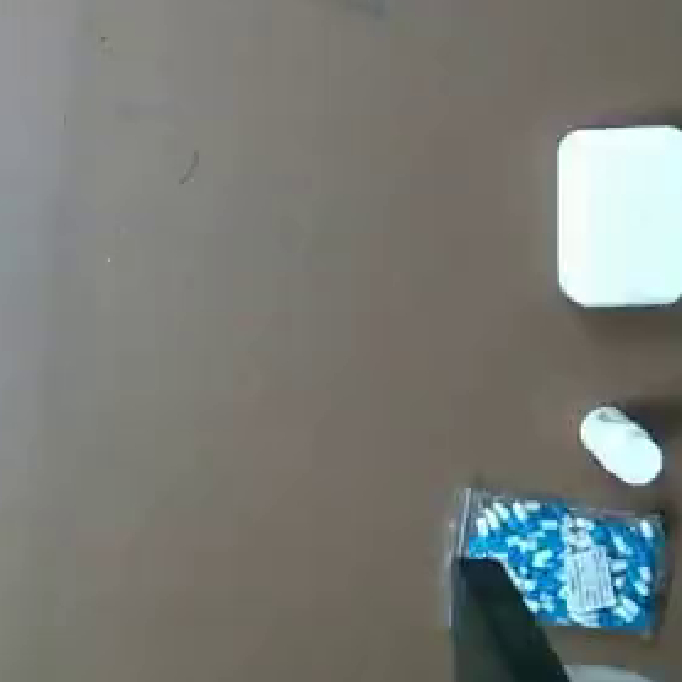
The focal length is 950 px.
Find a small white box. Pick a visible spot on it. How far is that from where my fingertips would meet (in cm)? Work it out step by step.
Where the fingertips would meet: pixel (184, 570), depth: about 15.6 cm
Small white box: pixel (629, 195), depth: about 56.8 cm
Forward = object depth - fingertip depth = 56.8 - 15.6 = 41.2 cm
Right of the fingertips: about 24.4 cm
Down from the fingertips: about -8.0 cm
Distance = sqrt(forward^2 + right^2 + down^2) = sqrt(41.2^2 + 24.4^2 + (-8.0)^2) = 48.5 cm
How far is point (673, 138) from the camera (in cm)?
56.4
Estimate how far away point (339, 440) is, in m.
0.625
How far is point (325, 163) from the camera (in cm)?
60.2
